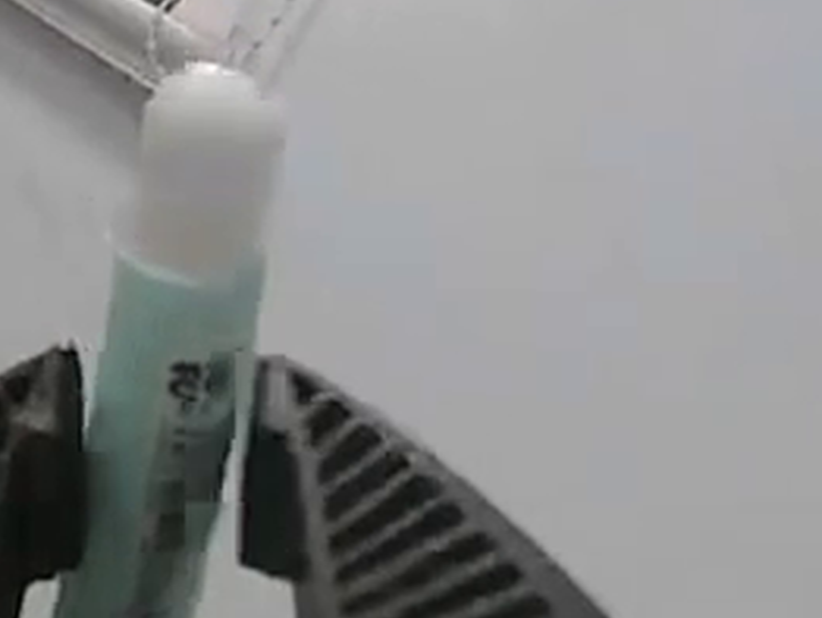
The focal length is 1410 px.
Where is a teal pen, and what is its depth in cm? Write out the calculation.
Location: (174, 368)
Edges: (88, 453), (221, 477)
Size in the image = √((221 − 88)² + (477 − 453)²) = 135 px
Physical size ≈ 1.2 cm
Depth = focal length × physical size ÷ size in the image = 1410 × 1.2 ÷ 135 = 12.5 cm
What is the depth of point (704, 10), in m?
0.47
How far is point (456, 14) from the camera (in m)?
0.53
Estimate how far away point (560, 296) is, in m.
0.47
